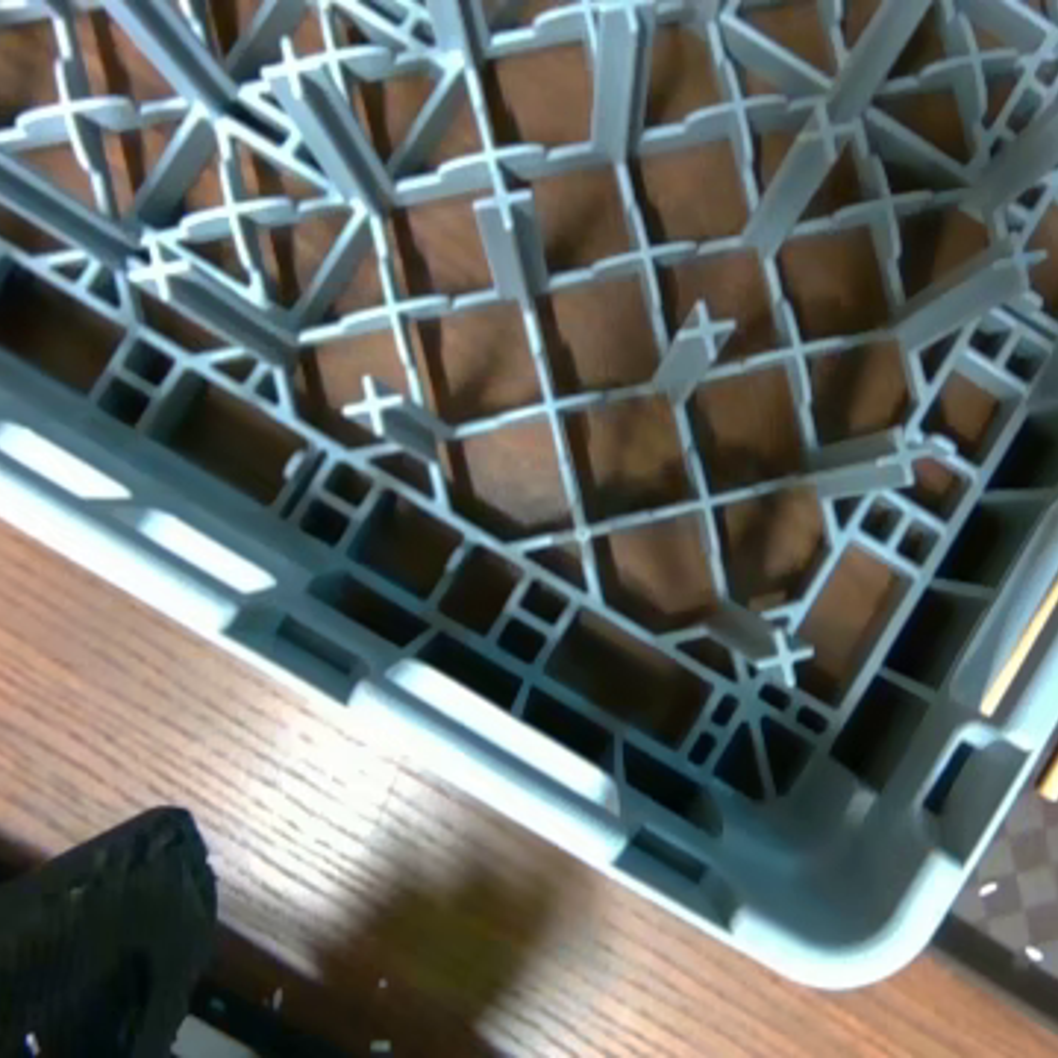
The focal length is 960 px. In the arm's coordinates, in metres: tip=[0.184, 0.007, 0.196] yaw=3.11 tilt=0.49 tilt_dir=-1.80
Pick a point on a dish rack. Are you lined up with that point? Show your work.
Dish rack: pixel (80, 280)
Where the gripper would land: (589, 655)
Offset right in the picture ≈ -0.147 m
Offset up in the picture ≈ 0.107 m
Picture right, in the arm's axes = (cos(yaw), sin(yaw)) = (cos(3.11), sin(3.11)) = (-1.000, 0.032)
Picture up, in the arm's axes = (-sin(yaw), cos(yaw)) = (-0.032, -1.000)
Move = offset right · picture right + offset up · picture up = -0.147 · (-1.000, 0.032) + 0.107 · (-0.032, -1.000) = (0.144, -0.112) m
Target = tip + move = (0.184, 0.007) + (0.144, -0.112) = (0.328, -0.105) m
Length of the move = √(0.144² + (-0.112)²) = 0.182 m
Lined up (within 0.02 m)? 0.182 ≥ 0.02, so no
